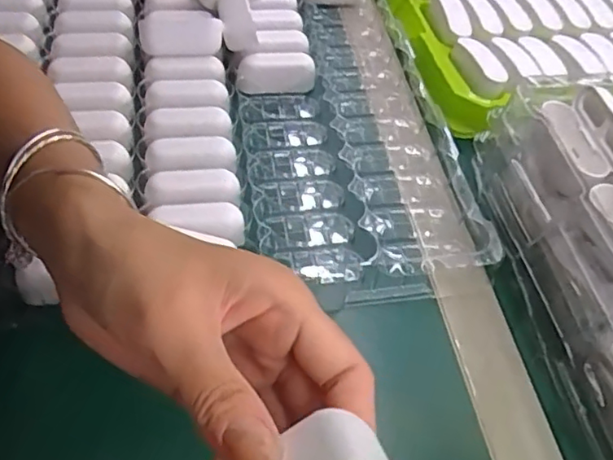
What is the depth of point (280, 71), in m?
0.464
